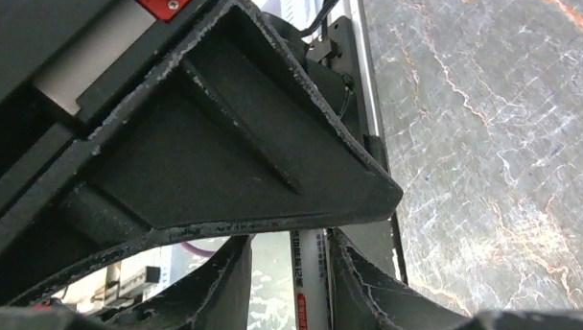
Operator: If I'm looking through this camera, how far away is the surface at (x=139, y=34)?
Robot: About 91 millimetres.
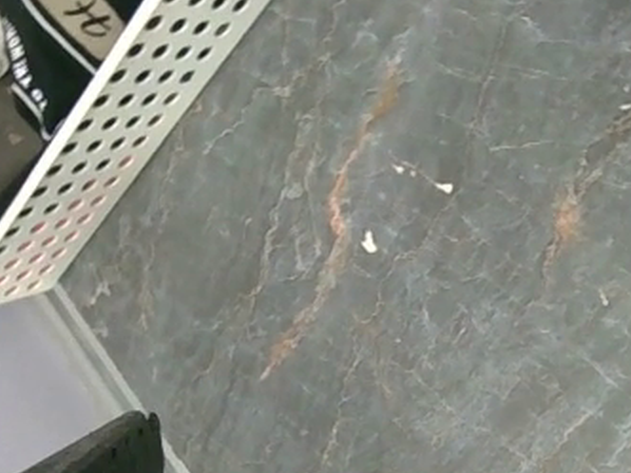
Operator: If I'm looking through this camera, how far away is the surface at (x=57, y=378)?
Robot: About 526 millimetres.
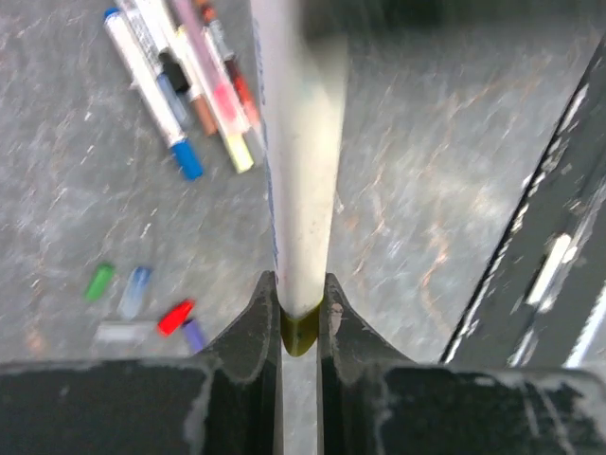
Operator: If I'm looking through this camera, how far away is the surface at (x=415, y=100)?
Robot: About 359 millimetres.
